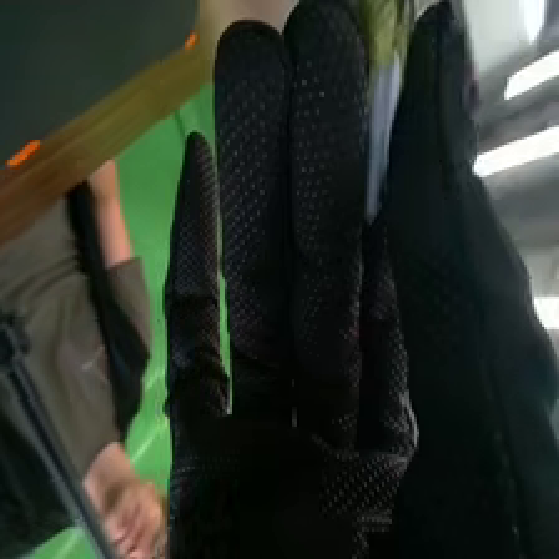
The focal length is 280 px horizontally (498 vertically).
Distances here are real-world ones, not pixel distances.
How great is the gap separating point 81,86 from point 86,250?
55.9 cm

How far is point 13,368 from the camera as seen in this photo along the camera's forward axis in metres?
0.322

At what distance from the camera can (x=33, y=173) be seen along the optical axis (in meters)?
0.268

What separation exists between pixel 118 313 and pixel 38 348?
0.161 m

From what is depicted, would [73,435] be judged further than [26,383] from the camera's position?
Yes

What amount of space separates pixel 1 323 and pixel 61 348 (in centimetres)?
38.1

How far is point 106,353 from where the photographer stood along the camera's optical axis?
0.704 meters

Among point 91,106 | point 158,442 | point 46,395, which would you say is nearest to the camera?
point 91,106

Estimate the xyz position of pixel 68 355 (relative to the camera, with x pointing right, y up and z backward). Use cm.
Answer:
(-49.9, -10.3, -65.3)

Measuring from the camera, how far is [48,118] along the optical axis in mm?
230

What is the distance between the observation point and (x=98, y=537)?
364 mm

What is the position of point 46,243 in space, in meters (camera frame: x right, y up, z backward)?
(-0.540, 0.044, -0.639)

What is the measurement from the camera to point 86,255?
68.9 cm

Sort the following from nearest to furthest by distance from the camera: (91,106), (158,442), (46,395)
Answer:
(91,106), (46,395), (158,442)

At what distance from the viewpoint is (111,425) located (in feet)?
2.305

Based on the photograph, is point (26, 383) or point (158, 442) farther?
point (158, 442)

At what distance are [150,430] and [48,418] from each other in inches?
29.88

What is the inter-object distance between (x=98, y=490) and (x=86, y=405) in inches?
5.08

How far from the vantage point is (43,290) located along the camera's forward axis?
630 millimetres

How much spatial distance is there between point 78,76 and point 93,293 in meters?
0.574

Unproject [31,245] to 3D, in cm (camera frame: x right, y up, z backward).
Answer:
(-55.8, 4.0, -62.1)

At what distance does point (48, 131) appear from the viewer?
0.789 feet

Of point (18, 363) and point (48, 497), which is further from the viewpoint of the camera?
point (48, 497)
